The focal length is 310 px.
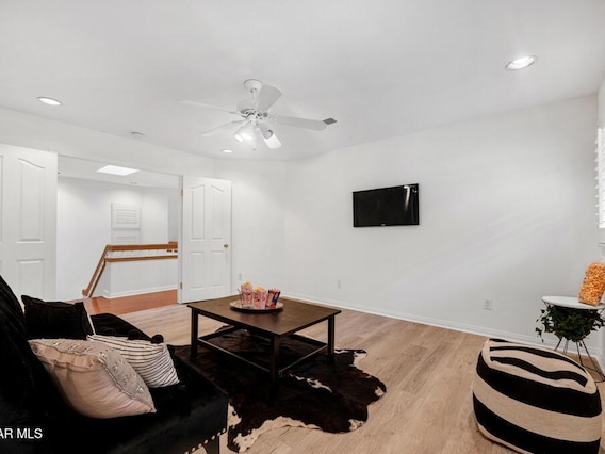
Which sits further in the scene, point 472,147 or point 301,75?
point 472,147

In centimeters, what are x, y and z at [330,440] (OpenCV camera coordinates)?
(16, 117, 167)

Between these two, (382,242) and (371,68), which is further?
(382,242)

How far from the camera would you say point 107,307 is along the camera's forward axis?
15.8ft

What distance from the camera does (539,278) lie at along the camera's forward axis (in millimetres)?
3073

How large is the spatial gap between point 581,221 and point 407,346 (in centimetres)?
204

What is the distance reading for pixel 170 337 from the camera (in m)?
3.29

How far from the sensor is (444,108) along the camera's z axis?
3.20 m

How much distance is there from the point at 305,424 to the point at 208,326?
216 centimetres

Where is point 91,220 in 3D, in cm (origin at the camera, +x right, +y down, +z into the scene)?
(-479, -16, 698)

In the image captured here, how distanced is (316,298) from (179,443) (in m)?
3.93

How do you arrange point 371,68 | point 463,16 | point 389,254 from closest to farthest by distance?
point 463,16
point 371,68
point 389,254

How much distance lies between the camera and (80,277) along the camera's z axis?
6835 millimetres

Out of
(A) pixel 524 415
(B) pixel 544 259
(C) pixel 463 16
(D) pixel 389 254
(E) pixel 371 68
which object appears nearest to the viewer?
(A) pixel 524 415

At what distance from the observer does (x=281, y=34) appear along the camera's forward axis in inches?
80.6

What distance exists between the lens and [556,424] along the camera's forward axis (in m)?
1.48

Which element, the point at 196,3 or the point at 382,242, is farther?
the point at 382,242

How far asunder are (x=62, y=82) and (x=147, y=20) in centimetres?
137

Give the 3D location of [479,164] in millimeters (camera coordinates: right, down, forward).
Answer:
(2012, -706, 3455)

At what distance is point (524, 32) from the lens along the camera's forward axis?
79.3 inches

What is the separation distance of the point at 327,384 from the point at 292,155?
3669mm

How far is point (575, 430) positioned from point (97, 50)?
12.1ft

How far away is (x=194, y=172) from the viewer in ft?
16.6
